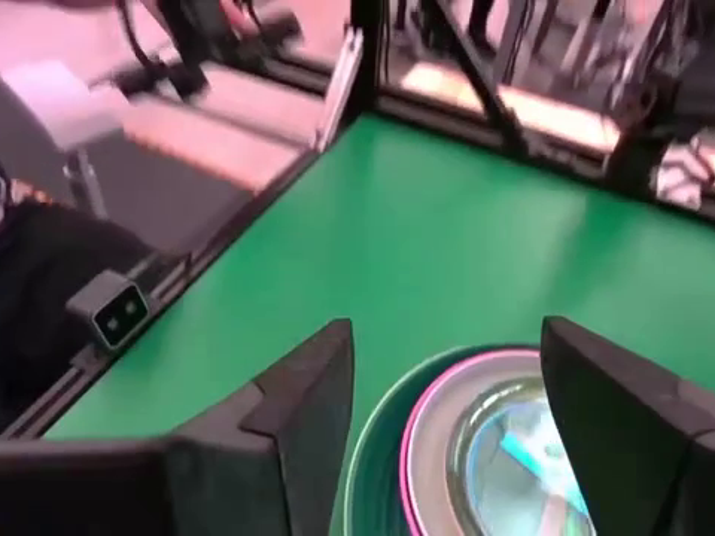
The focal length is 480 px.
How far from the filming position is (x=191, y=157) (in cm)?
162.3

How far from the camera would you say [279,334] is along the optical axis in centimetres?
42.1

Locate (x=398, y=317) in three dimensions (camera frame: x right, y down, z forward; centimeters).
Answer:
(3.8, 4.5, 43.5)

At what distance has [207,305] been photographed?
440 mm

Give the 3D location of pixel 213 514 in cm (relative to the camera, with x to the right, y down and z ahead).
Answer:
(-1.3, 2.3, 4.5)

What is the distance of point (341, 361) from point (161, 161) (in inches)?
65.72

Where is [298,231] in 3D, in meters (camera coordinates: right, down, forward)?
(-0.060, -0.038, 0.509)

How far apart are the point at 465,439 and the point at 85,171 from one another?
43.99 inches

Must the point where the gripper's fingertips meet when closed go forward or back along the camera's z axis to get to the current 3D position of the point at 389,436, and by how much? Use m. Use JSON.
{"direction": "forward", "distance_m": 0.217}

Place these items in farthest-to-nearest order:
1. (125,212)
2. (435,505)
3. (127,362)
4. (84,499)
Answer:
1. (125,212)
2. (127,362)
3. (435,505)
4. (84,499)

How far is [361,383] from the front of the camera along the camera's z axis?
0.389 meters

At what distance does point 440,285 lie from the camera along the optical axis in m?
0.464

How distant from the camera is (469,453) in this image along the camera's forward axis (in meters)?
0.331

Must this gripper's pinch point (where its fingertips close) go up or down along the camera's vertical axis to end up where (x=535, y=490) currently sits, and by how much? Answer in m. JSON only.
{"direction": "down", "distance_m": 0.132}

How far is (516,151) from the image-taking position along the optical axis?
61.0cm

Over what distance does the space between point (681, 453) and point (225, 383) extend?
0.367 meters

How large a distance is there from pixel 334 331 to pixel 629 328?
42.8cm

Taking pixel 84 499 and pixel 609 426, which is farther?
pixel 609 426

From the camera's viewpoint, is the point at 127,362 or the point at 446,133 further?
the point at 446,133

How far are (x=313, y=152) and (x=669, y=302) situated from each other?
1.423 ft

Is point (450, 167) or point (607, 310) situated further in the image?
point (450, 167)

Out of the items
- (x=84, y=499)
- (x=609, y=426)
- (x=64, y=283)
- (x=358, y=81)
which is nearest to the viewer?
(x=84, y=499)

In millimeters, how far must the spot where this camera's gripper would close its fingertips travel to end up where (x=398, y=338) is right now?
315

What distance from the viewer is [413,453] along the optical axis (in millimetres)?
314

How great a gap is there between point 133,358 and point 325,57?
554 millimetres

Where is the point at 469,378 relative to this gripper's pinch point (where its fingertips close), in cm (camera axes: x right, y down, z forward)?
(6.4, 6.3, 24.2)

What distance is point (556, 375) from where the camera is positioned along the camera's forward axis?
0.301 ft
